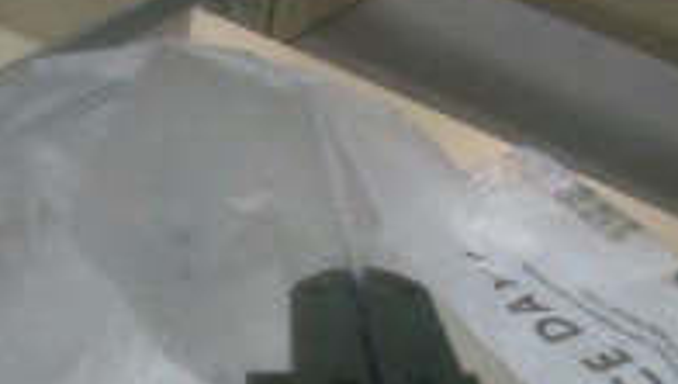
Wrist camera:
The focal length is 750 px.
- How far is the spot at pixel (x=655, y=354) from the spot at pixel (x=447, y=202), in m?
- 0.104 m.
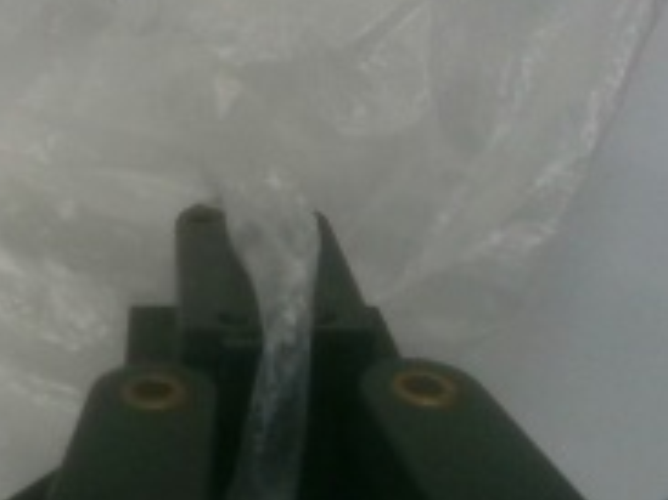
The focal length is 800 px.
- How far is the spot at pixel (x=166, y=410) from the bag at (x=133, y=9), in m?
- 0.079 m.
